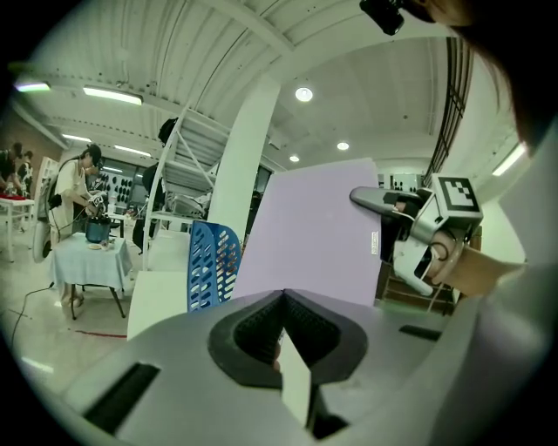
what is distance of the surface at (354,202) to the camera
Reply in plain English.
Looks like 20 centimeters.

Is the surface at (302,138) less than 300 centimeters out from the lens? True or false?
False

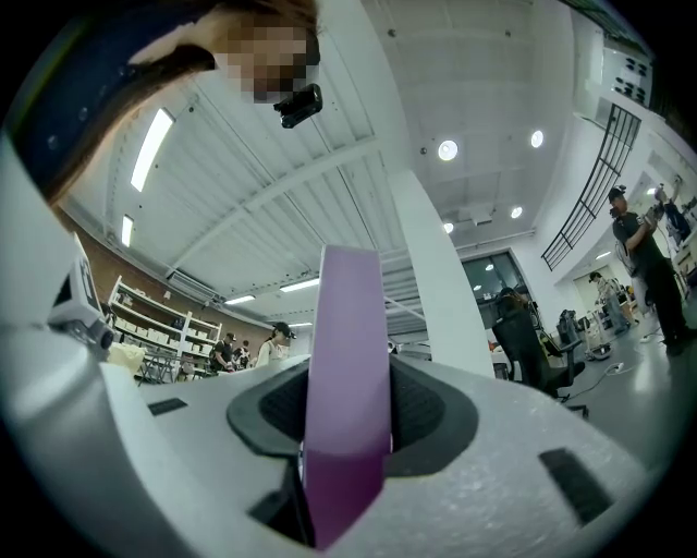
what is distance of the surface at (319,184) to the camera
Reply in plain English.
Looks like 180 centimeters.

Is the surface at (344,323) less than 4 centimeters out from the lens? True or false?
False

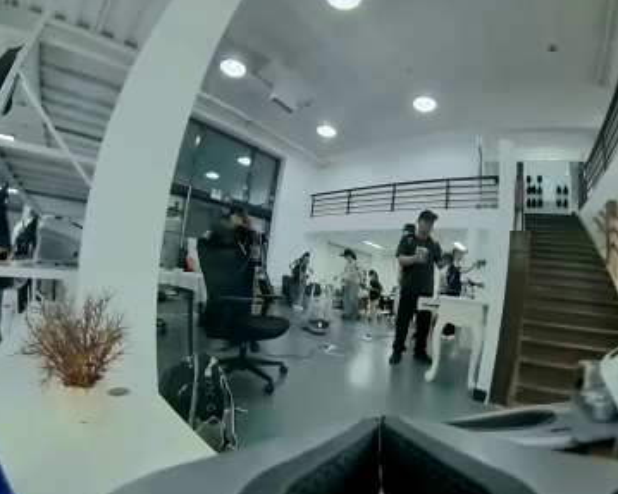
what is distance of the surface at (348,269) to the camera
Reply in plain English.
Looks like 543 centimeters.

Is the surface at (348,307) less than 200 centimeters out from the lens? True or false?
False

